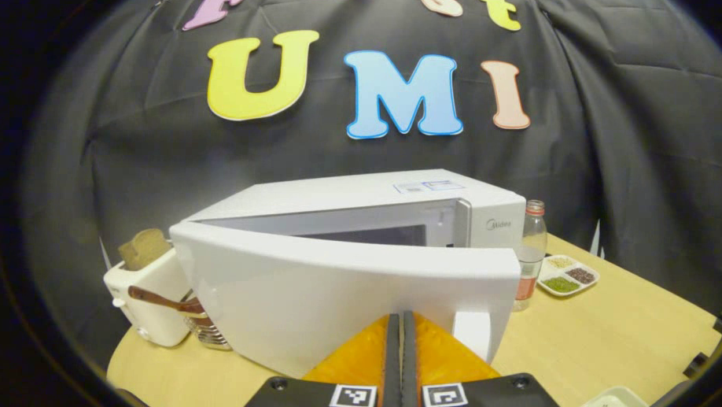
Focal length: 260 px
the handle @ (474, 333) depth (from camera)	4 inches
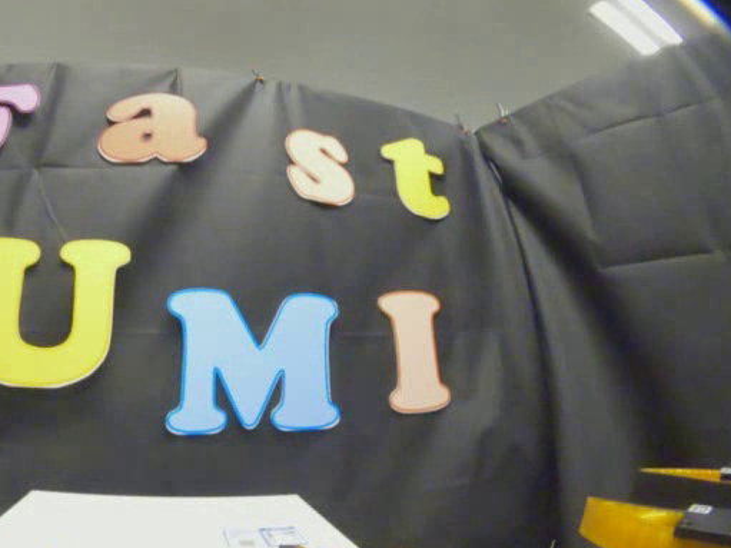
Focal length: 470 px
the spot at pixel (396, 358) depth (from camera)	42 inches
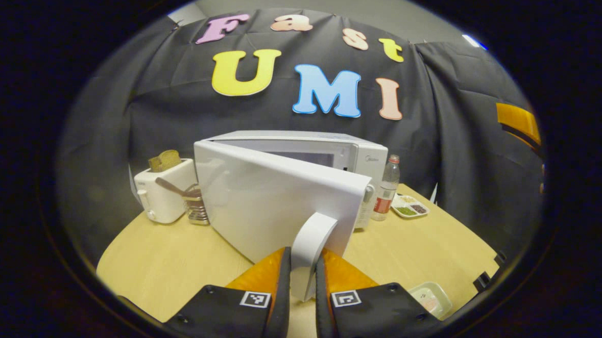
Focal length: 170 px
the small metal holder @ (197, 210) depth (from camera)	16 inches
